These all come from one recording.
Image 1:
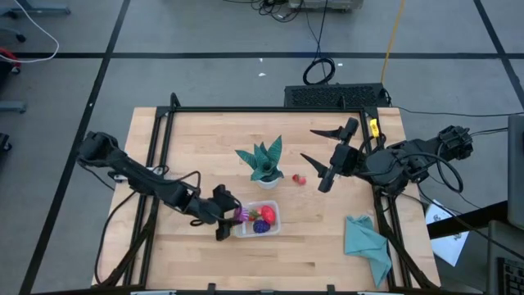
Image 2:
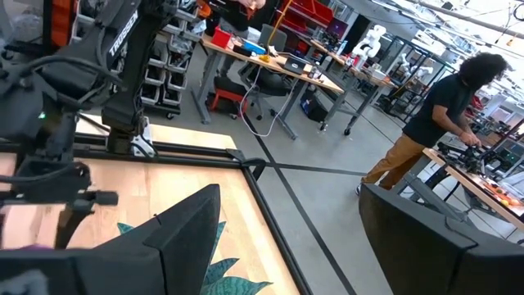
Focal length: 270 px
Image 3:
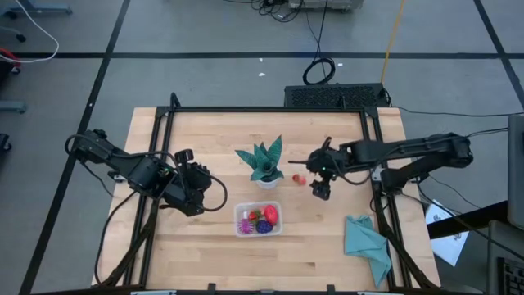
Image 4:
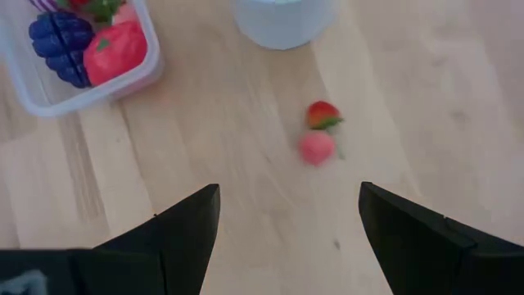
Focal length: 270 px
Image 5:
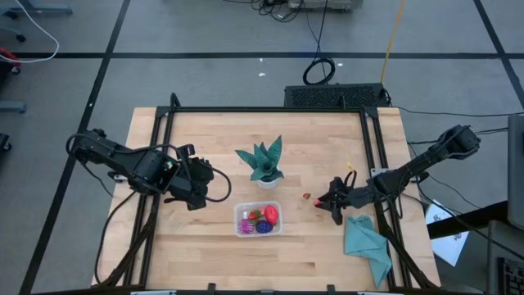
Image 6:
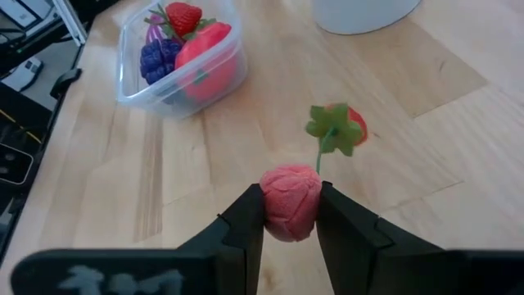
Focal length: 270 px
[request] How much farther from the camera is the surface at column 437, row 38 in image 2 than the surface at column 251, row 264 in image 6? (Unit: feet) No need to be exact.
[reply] 15 ft
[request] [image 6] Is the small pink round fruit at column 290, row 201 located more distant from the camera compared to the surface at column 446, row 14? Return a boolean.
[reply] false
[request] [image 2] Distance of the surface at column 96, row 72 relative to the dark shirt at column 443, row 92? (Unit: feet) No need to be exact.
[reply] roughly 8 ft
